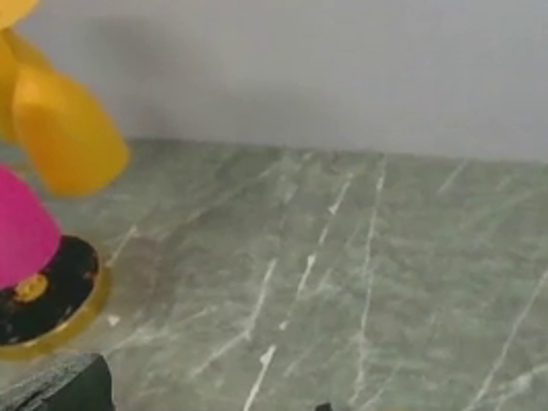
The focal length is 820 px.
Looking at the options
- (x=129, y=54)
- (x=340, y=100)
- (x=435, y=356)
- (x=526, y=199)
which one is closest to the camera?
(x=435, y=356)

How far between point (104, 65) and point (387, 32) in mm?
358

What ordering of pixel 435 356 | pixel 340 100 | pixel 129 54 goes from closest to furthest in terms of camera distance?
pixel 435 356 < pixel 340 100 < pixel 129 54

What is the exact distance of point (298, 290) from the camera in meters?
0.794

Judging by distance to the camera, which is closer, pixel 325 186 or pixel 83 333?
pixel 83 333

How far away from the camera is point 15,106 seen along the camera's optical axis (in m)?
0.719

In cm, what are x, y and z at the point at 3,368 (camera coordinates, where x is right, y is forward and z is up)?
(-26.4, 83.0, -16.2)

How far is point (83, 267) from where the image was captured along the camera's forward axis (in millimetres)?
872

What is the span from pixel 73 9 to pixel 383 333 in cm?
50.0

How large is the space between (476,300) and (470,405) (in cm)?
11.3

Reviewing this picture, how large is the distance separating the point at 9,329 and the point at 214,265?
0.685 feet

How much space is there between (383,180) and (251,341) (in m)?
0.236

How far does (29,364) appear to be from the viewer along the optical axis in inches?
32.32

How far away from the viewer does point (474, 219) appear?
0.799 m

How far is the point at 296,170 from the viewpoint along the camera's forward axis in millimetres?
925

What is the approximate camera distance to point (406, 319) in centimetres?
73.4

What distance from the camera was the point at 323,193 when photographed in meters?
0.886

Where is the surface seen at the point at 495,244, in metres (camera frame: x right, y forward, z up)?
(0.214, 0.768, -0.038)

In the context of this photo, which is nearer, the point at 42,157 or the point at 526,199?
the point at 42,157

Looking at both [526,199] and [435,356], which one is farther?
[526,199]

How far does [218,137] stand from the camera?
100.0cm

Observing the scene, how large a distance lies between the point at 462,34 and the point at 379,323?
0.923 ft

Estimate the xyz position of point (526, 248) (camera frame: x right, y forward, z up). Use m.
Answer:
(0.241, 0.753, -0.041)
